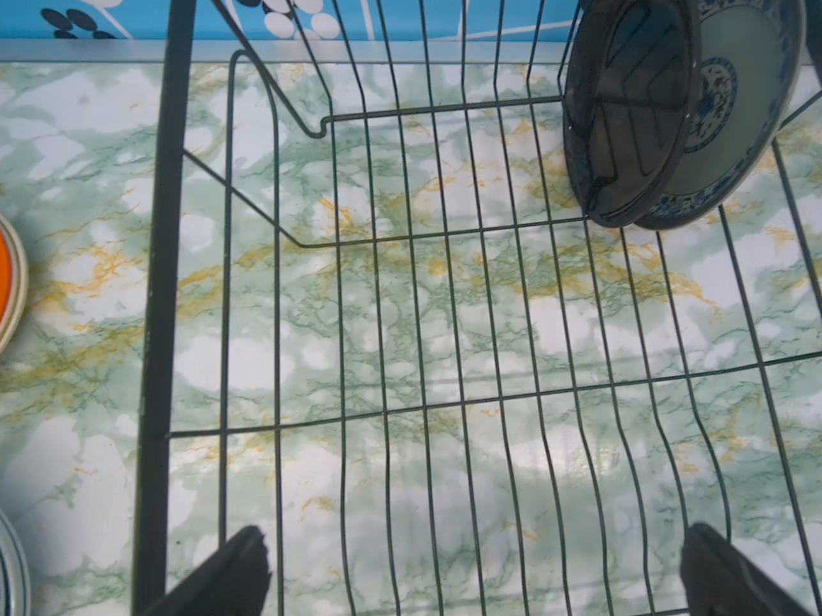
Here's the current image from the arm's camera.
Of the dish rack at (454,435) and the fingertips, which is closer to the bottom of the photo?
the fingertips
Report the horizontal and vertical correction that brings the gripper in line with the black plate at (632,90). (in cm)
right 10.7 cm / up 8.2 cm
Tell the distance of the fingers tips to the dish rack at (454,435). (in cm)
~21.2 cm
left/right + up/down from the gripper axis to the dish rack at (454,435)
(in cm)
left 0.8 cm / down 12.4 cm
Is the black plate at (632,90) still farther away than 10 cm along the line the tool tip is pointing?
yes
